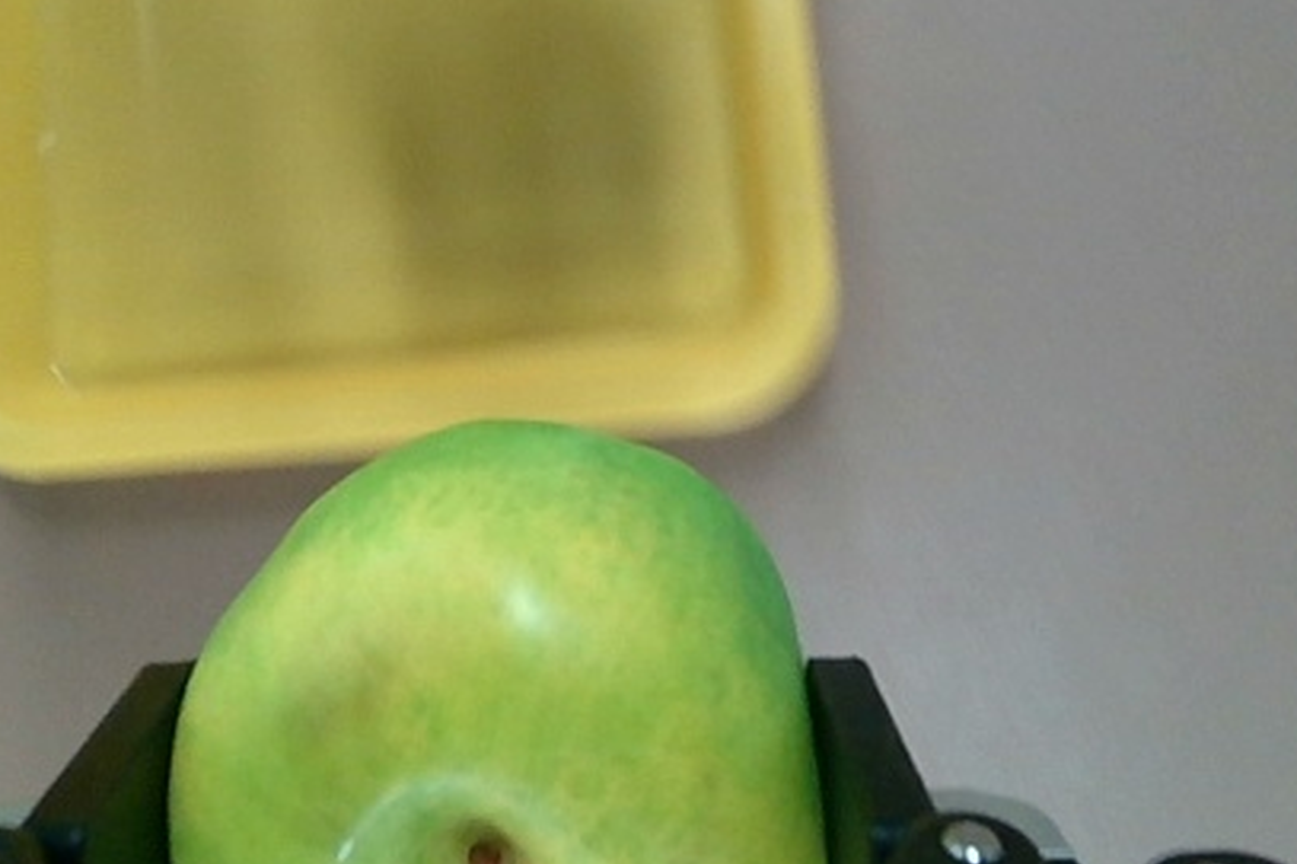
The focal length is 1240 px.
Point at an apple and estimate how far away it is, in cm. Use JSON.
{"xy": [492, 769], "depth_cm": 12.5}
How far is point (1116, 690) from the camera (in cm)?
32.7
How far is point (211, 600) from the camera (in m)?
0.37
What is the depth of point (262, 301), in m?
0.38
